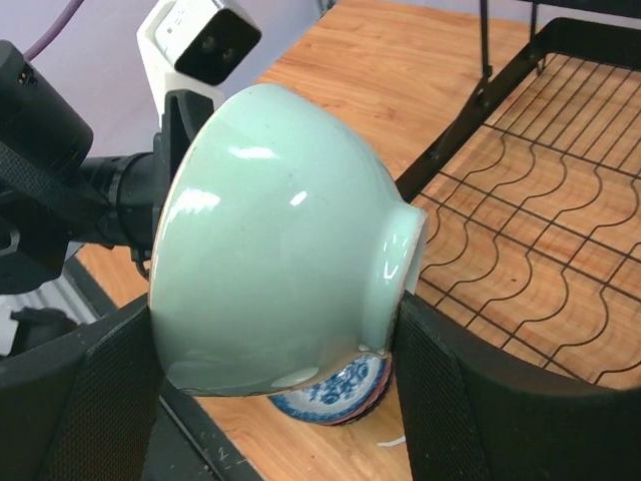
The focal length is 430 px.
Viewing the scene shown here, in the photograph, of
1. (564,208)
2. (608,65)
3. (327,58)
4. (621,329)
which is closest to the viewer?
(621,329)

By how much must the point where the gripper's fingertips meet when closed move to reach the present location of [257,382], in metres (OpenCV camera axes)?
(-0.005, 0.024, -0.021)

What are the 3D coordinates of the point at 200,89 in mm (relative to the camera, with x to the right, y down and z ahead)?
(-65, -82, 230)

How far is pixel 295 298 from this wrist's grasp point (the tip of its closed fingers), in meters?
0.031

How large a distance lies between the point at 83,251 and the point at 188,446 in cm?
38.3

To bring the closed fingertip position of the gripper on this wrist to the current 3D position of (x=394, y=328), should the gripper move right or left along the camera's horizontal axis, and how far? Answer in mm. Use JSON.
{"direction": "right", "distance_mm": 36}

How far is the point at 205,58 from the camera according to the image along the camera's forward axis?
0.222 m

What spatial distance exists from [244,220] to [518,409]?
0.076m

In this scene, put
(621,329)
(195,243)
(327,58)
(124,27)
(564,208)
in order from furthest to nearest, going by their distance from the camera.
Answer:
1. (327,58)
2. (124,27)
3. (564,208)
4. (621,329)
5. (195,243)

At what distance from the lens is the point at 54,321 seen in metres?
0.435

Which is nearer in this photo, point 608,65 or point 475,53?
point 608,65

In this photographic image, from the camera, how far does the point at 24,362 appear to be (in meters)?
0.080

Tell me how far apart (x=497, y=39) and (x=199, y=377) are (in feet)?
2.305

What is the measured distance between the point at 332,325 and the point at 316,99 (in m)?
0.634

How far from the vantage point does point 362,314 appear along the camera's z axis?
13.0 cm

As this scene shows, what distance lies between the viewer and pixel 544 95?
22.35 inches

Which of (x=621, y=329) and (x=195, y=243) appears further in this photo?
(x=621, y=329)

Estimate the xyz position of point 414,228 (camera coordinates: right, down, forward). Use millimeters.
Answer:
(28, -4, 133)

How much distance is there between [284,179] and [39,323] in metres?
0.422

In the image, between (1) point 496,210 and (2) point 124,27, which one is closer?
(1) point 496,210

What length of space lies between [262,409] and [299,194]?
0.392m

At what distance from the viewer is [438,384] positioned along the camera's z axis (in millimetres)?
97

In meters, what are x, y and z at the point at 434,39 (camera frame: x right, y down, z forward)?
(0.183, -0.325, 0.701)

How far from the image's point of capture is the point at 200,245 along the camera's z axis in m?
0.112

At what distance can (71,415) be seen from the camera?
78 millimetres

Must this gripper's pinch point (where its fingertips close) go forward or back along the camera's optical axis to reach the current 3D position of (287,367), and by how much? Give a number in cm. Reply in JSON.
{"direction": "back", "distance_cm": 2.2}

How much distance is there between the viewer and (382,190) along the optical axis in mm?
136
